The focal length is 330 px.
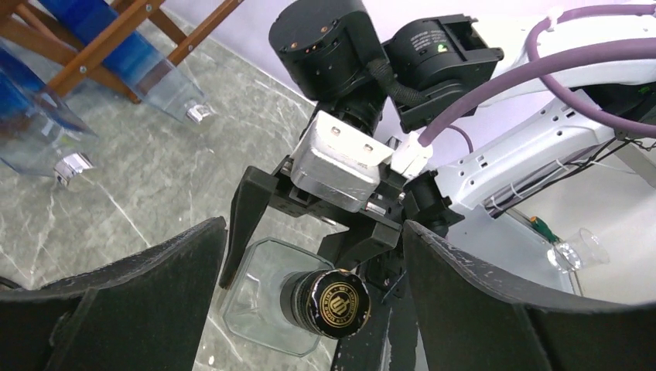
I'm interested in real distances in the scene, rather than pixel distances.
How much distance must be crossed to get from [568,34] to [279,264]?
28.8cm

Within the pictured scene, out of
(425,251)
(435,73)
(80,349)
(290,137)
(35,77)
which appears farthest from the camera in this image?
(290,137)

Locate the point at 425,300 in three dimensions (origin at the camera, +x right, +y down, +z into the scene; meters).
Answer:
(0.034, 0.039, 0.115)

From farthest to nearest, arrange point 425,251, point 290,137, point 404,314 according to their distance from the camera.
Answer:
1. point 290,137
2. point 404,314
3. point 425,251

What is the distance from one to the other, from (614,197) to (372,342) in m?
0.738

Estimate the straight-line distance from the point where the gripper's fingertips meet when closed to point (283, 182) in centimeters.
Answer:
11.1

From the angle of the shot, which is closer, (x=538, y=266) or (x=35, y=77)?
(x=35, y=77)

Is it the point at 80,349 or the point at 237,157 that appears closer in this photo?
the point at 80,349

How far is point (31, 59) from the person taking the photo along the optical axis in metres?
0.390

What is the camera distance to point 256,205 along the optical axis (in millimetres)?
228

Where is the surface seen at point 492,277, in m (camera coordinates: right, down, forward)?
(0.042, 0.023, 0.084)

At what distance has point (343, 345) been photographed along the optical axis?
0.426 meters

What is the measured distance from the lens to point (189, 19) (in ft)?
2.318

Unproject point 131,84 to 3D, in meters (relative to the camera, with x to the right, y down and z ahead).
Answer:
(-0.247, -0.130, 0.418)

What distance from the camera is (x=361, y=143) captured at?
0.591ft

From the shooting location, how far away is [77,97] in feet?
1.487

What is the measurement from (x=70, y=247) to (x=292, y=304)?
317mm

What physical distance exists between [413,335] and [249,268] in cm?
35.8

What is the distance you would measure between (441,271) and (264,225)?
39.7 cm

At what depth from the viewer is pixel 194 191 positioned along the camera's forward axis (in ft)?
1.494

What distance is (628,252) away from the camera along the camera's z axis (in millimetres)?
741

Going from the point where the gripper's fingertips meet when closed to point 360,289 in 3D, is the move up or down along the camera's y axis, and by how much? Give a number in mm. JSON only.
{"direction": "down", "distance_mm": 27}

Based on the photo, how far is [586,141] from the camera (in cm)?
36.9

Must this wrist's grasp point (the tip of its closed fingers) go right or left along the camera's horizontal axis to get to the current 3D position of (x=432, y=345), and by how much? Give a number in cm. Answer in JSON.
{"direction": "right", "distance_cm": 4.0}

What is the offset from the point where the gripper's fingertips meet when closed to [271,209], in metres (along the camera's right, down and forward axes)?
(-0.076, 0.015, 0.345)

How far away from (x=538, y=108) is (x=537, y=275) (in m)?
0.365

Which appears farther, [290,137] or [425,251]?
[290,137]
